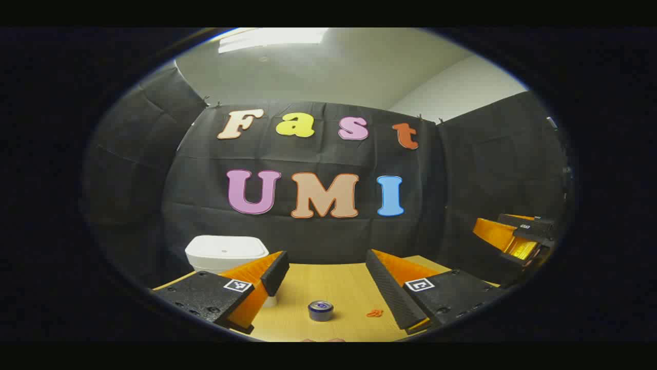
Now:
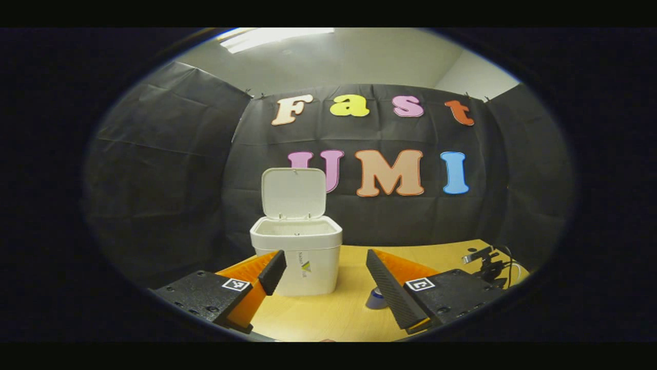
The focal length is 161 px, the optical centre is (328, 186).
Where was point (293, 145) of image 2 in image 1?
[233, 162]
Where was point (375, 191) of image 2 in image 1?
[310, 213]
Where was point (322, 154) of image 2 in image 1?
[260, 174]
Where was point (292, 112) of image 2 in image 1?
[240, 126]
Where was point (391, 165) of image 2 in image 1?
[326, 188]
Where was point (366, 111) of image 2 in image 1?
[311, 131]
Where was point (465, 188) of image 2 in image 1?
[399, 210]
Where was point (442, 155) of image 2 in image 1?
[379, 179]
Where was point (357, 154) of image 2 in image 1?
[294, 176]
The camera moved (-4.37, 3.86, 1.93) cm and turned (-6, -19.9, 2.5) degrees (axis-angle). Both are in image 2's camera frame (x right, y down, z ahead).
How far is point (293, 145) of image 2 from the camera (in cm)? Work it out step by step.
Match in image 1: (233, 162)
Lens distortion: too large to triangulate
Depth ≈ 88.9 cm
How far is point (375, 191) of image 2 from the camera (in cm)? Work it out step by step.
Match in image 1: (310, 213)
Lens distortion: small
With the camera's turn undone = (310, 213) rotated by (6, 19.9, -2.5) degrees = (367, 196)
Shift in x = 367 − 375 = -8 px, too small to triangulate
Depth ≈ 77.3 cm
